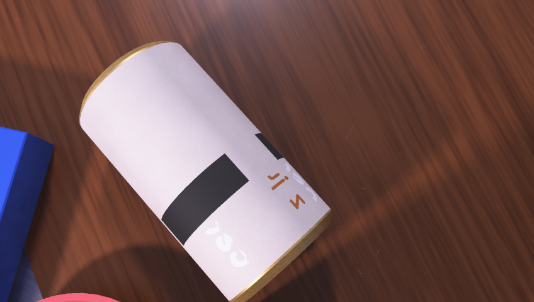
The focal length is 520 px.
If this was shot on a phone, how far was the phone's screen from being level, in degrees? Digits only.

10

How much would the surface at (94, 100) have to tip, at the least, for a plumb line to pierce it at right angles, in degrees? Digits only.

33

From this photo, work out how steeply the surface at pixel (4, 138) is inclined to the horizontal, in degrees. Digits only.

0

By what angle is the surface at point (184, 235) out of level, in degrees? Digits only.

57

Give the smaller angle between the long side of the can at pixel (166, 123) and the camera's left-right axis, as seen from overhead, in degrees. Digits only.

48

